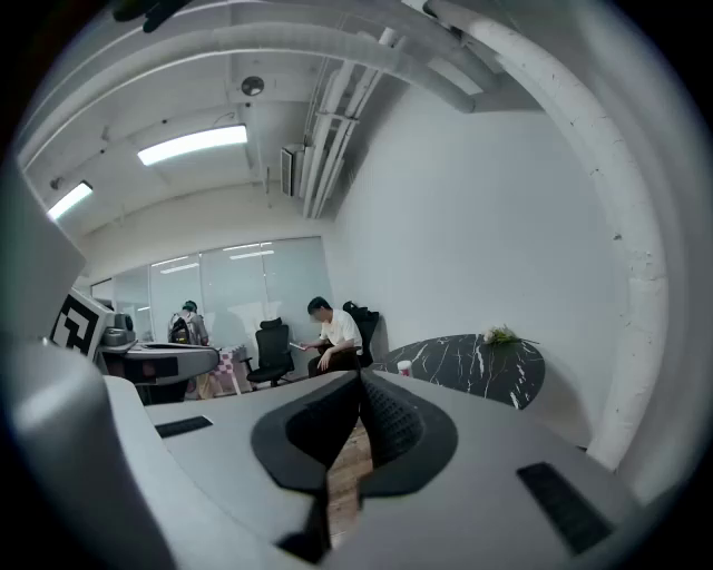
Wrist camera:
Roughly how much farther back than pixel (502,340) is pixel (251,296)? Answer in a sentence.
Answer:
Pixel (251,296) is more remote from the camera than pixel (502,340) by 6ft.
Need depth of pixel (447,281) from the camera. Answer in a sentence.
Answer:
Measured from the camera, pixel (447,281) is 4ft away.
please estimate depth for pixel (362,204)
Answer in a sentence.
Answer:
Pixel (362,204) lies at roughly 7ft from the camera.
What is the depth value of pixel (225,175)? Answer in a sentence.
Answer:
The estimated depth of pixel (225,175) from the camera is 7ft.
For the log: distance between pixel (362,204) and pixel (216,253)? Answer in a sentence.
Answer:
A string stretched from pixel (362,204) to pixel (216,253) would measure 9ft.
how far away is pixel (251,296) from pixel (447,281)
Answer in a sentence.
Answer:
Pixel (447,281) and pixel (251,296) are 10ft apart.
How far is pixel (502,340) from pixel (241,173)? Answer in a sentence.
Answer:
Going straight from pixel (502,340) to pixel (241,173) covers 13ft.
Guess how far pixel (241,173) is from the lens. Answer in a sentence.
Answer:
Pixel (241,173) lies at roughly 8ft from the camera.
